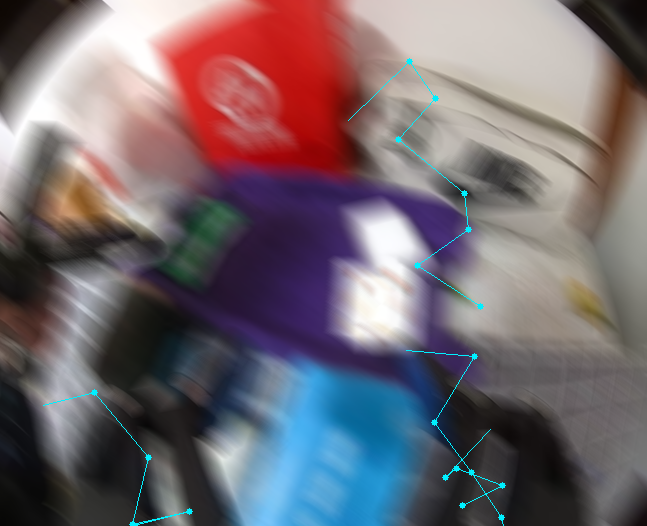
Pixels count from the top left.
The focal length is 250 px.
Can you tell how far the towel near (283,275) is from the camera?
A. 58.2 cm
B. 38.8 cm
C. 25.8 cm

C

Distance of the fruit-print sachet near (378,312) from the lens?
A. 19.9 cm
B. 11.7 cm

A

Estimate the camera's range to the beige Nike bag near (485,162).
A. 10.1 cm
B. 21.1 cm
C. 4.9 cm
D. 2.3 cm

B

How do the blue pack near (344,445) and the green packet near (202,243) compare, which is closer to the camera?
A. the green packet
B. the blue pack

B

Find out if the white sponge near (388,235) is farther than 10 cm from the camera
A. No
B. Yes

B

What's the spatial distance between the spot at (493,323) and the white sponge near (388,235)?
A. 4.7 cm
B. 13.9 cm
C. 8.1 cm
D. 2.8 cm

B

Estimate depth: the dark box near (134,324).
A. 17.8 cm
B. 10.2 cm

A

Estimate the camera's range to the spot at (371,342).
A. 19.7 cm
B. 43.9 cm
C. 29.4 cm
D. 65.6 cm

A

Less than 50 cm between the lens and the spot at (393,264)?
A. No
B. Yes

B

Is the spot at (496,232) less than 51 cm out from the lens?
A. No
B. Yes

B

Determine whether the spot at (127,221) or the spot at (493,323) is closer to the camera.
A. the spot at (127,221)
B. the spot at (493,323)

B

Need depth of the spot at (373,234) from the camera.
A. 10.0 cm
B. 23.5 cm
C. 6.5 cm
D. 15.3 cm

B

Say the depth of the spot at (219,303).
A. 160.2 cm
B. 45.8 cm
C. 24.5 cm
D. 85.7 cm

C

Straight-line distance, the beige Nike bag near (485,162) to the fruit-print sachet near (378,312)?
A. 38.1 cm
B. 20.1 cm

B

